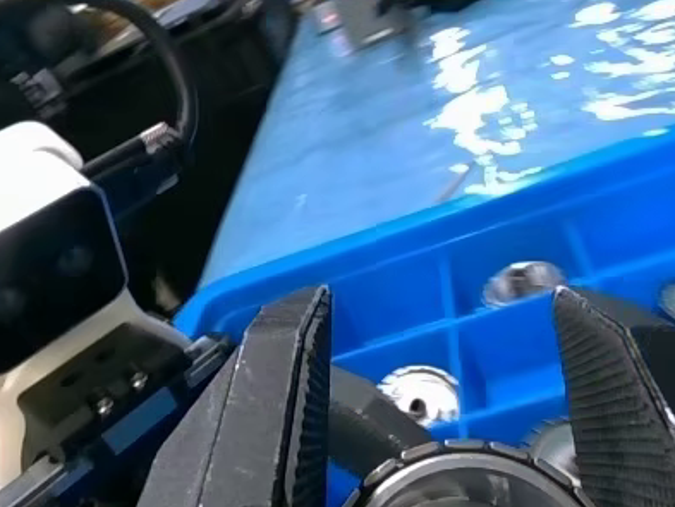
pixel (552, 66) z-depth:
49 centimeters
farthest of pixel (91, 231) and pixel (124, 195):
Pixel (124, 195)
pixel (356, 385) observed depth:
16 centimeters
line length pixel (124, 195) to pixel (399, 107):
42 centimeters
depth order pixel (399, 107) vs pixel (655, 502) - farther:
Pixel (399, 107)
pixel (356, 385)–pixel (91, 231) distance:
7 centimeters
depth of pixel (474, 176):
41 centimeters
